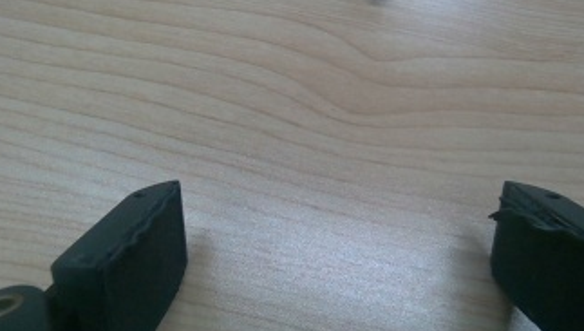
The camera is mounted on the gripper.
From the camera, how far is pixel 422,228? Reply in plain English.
About 106 millimeters.
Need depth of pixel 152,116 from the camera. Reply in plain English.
Roughly 128 millimeters from the viewpoint.
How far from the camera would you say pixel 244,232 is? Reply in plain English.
Estimated at 107 millimeters.
